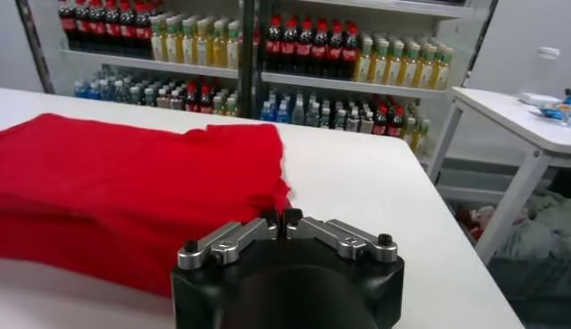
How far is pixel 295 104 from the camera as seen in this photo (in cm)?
147.0

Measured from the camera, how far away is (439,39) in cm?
147.8

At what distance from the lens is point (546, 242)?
109.9 cm

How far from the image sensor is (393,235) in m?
0.382

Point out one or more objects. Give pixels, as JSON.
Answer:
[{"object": "shirt", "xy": [126, 179]}]

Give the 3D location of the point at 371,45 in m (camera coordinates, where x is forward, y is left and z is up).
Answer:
(1.335, -0.380, 0.552)

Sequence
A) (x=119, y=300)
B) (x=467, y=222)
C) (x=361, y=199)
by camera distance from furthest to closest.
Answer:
(x=467, y=222)
(x=361, y=199)
(x=119, y=300)

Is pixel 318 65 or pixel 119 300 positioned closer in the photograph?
pixel 119 300

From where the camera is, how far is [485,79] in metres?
1.829

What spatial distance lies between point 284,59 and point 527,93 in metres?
1.009

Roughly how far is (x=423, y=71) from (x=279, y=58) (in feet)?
2.186

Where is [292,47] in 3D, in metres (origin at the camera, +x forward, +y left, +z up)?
(1.341, -0.016, 0.541)

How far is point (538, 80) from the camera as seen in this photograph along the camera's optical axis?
110.6cm

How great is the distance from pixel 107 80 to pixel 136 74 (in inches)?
7.18

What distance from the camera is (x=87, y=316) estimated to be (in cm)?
25.9

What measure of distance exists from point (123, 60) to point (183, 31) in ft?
0.999

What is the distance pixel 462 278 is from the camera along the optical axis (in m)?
0.331

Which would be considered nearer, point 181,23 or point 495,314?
point 495,314
